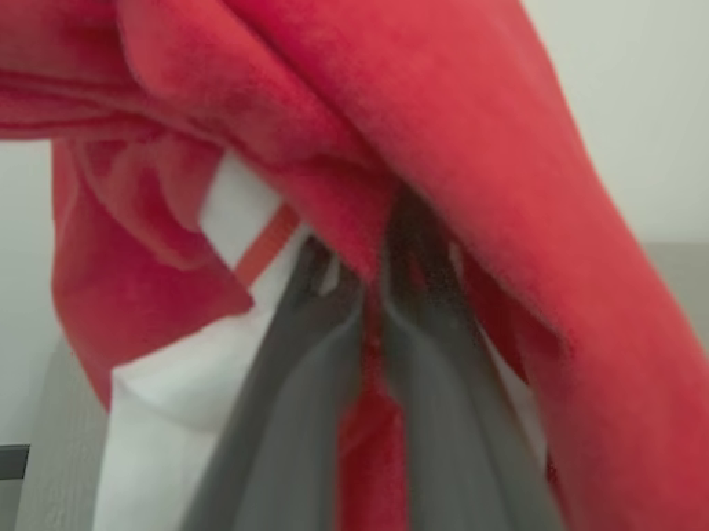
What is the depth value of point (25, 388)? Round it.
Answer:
69 centimeters, roughly.
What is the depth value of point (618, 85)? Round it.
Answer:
62 centimeters, roughly.
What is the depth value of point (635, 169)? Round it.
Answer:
68 centimeters, roughly.
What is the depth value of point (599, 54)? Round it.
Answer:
59 centimeters, roughly.
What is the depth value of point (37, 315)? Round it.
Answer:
64 centimeters, roughly.
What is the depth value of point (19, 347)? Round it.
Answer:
66 centimeters, roughly.
